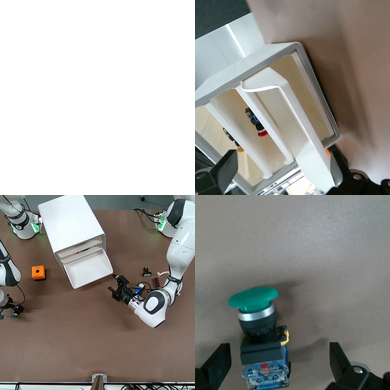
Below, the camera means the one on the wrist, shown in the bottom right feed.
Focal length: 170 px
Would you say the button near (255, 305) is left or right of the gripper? Left.
